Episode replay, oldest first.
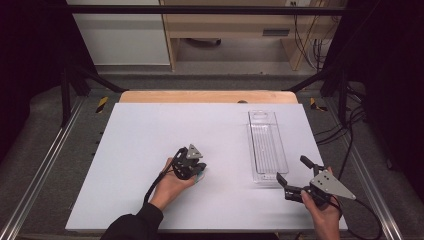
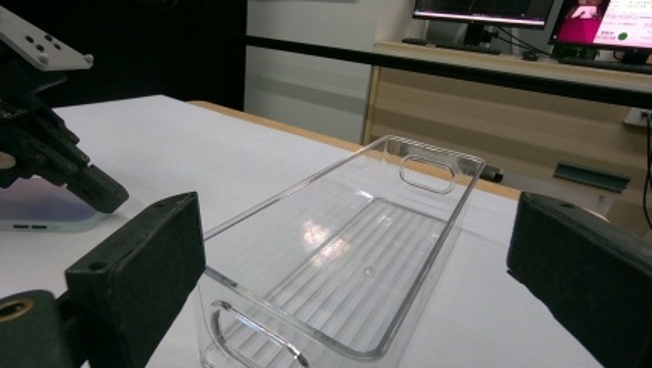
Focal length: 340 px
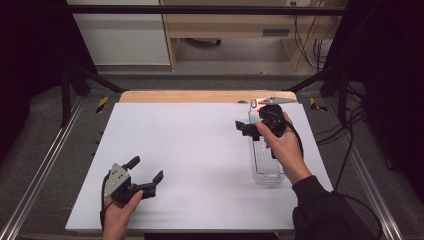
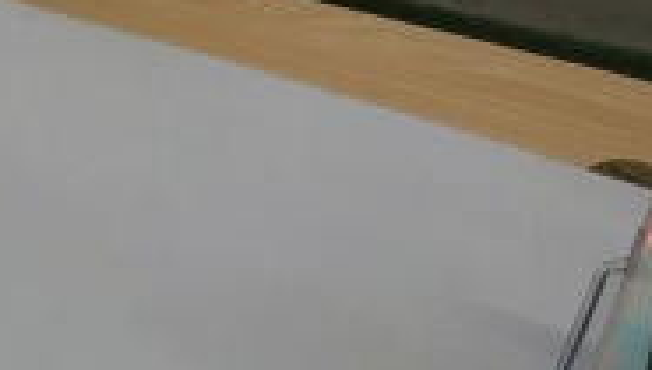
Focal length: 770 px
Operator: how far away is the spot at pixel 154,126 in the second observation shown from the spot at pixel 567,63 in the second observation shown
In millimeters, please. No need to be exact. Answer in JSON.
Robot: {"estimate_mm": 1434}
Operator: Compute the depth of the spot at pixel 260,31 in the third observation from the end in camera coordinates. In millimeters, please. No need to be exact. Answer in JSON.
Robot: {"estimate_mm": 1641}
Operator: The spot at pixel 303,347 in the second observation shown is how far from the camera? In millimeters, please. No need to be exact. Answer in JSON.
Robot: {"estimate_mm": 118}
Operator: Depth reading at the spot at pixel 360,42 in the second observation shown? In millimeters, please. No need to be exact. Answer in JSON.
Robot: {"estimate_mm": 1416}
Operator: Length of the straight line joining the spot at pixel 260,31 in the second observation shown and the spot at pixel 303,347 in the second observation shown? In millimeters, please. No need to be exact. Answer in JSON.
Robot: {"estimate_mm": 1753}
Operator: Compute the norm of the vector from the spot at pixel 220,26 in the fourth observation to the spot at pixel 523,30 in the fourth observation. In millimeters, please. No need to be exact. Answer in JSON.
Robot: {"estimate_mm": 1063}
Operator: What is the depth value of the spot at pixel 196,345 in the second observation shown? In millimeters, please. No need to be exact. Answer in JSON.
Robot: {"estimate_mm": 186}
